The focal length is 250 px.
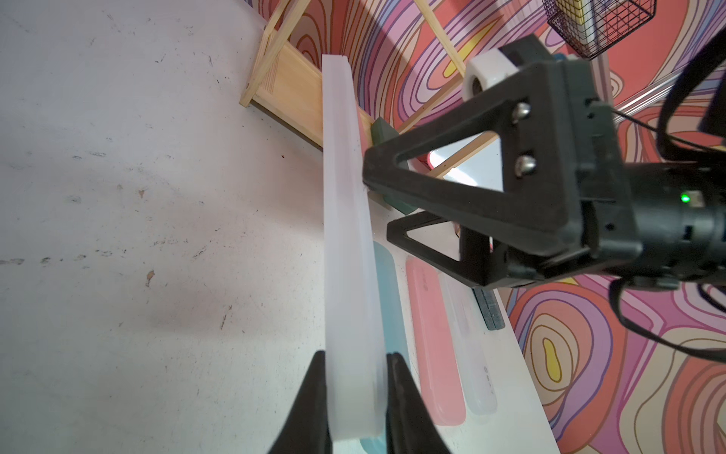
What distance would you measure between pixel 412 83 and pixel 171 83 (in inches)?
20.01

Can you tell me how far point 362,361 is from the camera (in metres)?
0.088

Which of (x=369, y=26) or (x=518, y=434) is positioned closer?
(x=518, y=434)

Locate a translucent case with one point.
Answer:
(346, 235)

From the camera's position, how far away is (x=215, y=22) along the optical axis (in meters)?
0.345

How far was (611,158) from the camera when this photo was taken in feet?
0.316

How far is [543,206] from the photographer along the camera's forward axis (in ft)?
0.295

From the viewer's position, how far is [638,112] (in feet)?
2.259

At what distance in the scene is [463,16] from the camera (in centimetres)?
52.1

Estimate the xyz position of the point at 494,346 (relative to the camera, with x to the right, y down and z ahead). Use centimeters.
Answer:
(27.7, 24.6, 54.0)

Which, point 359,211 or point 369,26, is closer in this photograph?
point 359,211

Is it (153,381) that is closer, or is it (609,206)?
(609,206)

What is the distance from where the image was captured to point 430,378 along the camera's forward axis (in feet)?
1.065

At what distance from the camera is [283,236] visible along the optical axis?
0.266m

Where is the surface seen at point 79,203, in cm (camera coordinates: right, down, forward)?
(-18.2, -1.2, 16.2)

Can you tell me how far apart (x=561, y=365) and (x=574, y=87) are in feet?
2.551

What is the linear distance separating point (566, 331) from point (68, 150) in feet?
2.998

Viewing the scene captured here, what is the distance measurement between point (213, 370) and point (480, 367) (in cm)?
40.7
